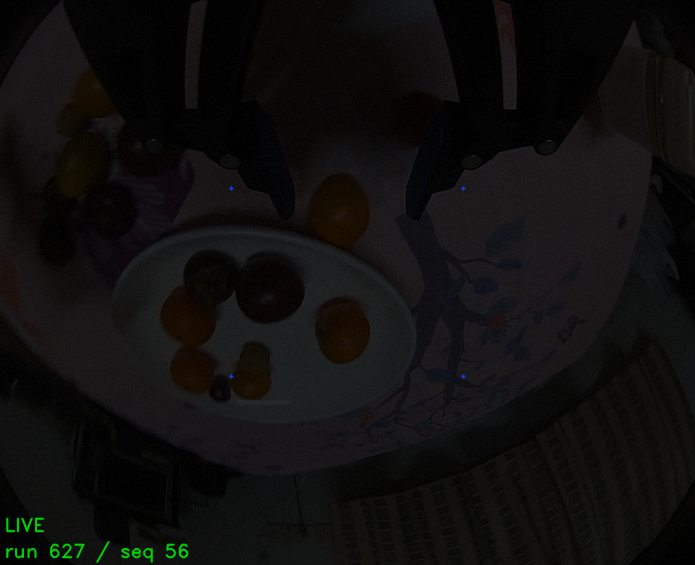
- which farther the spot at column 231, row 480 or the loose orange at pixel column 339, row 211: The spot at column 231, row 480
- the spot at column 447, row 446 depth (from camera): 31.7 in
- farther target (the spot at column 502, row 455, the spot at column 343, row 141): The spot at column 502, row 455
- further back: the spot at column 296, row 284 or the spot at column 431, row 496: The spot at column 431, row 496
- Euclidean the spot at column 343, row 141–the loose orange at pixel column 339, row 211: 1.7 in
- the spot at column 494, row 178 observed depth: 6.2 in
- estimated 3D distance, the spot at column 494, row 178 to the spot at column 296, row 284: 5.9 in
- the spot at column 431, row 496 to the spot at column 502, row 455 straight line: 10.5 in
